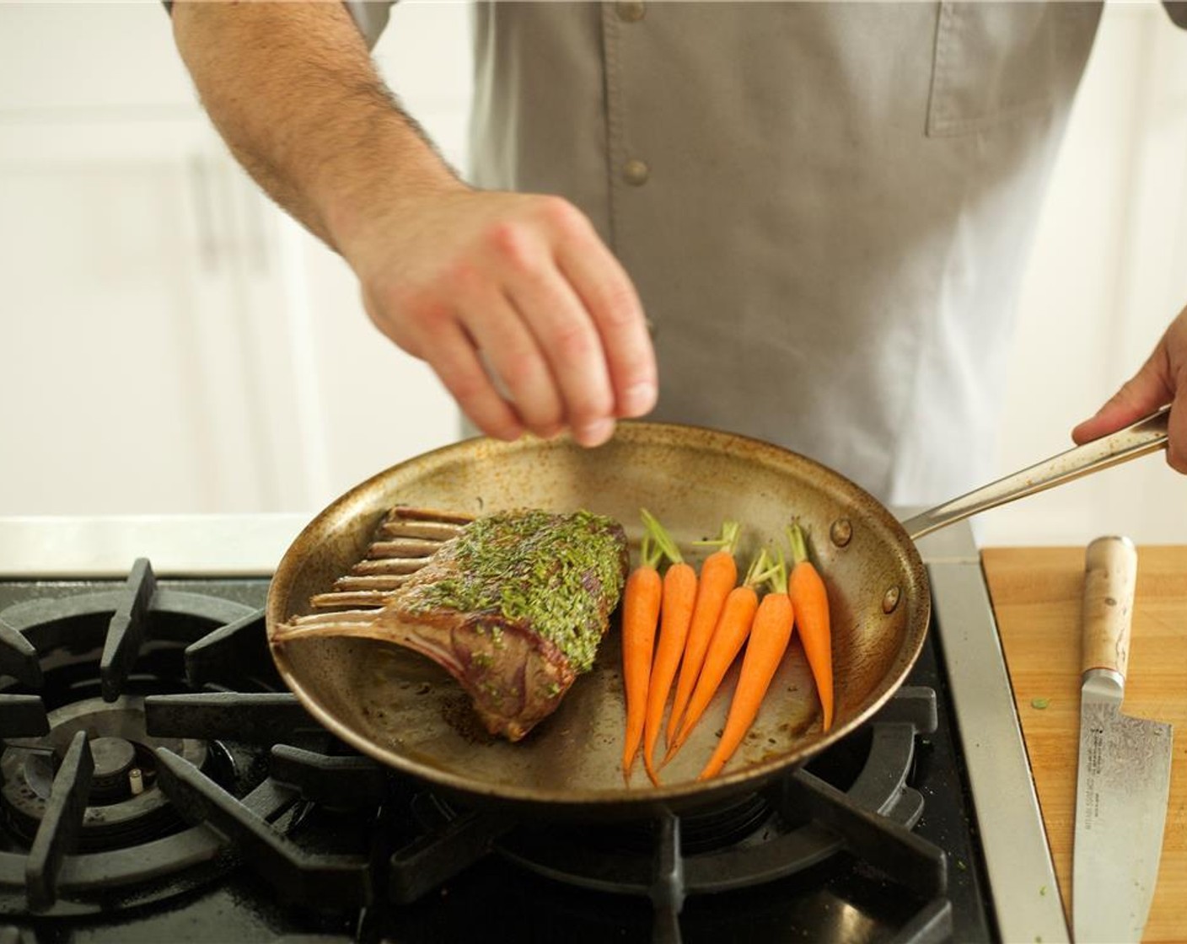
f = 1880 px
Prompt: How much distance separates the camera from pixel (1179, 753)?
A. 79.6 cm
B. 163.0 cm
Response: A

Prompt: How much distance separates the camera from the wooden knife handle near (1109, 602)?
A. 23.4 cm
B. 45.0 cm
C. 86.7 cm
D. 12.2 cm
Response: C

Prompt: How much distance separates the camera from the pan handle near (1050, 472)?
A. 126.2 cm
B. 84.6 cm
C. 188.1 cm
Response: B

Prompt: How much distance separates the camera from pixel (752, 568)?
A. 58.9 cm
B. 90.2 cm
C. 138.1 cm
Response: B

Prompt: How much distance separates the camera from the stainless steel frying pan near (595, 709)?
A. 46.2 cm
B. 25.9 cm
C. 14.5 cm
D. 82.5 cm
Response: D

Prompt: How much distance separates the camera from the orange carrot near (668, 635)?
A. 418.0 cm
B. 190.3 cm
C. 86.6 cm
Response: C

